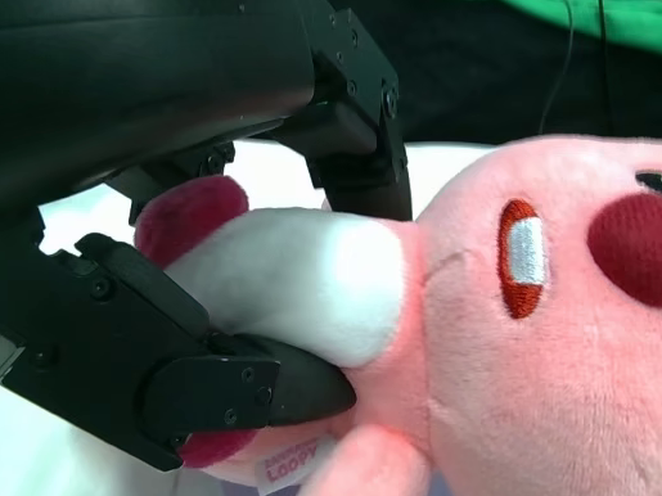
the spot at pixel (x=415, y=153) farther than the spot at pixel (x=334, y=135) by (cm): 38.2
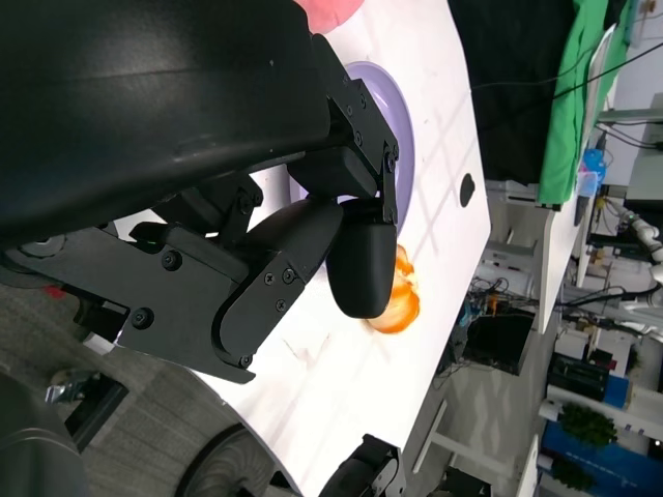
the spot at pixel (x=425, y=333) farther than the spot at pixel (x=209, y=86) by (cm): 63.0
